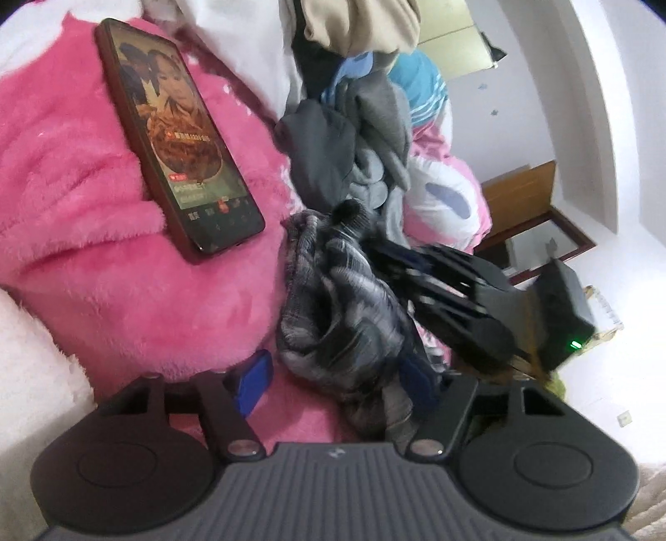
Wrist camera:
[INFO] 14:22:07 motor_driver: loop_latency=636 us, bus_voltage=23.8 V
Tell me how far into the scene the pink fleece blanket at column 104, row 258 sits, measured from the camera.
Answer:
around 0.087 m
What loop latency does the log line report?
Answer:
The log line reports a loop latency of 636 us.
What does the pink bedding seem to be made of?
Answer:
Soft, fluffy fleece or plush
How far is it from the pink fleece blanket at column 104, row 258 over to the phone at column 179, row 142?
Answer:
around 0.076 m
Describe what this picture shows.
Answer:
A gripper holds a dark plaid cloth on a bed with fluffy pink bedding, a lit phone and a pile of clothes, with another robot gripper or arm reaching in from the right.
